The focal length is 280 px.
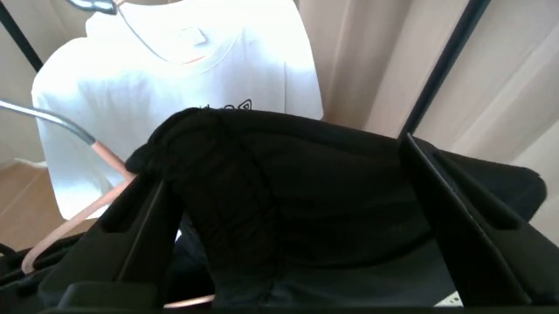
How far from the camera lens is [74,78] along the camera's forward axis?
1.204 feet

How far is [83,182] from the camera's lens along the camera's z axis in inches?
17.68

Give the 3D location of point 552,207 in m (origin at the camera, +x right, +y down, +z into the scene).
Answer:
(0.788, 0.135, 0.792)

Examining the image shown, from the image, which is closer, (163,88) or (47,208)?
(163,88)

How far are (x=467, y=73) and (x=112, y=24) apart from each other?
62.5 cm

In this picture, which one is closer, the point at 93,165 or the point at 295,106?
the point at 93,165

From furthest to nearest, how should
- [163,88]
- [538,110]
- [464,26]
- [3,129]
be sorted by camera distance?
[3,129] > [538,110] > [163,88] > [464,26]

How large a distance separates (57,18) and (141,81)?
0.513 meters

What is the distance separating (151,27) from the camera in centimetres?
36.9

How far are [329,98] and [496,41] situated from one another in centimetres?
35.2

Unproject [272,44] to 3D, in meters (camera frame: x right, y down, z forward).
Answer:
(-0.010, -0.206, 0.496)

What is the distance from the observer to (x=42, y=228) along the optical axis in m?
1.305

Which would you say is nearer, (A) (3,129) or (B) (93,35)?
(B) (93,35)

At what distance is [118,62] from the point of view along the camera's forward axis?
372mm

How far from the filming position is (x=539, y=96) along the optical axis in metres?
0.543

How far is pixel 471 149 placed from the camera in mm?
690

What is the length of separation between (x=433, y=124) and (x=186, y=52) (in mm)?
582

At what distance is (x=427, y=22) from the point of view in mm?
480

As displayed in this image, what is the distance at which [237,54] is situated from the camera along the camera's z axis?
1.546 ft

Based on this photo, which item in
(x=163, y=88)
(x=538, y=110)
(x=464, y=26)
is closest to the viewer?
(x=464, y=26)

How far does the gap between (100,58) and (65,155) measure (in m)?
0.158

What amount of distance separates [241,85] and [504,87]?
1.699ft

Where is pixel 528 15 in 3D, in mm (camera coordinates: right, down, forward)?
(412, -239, 451)
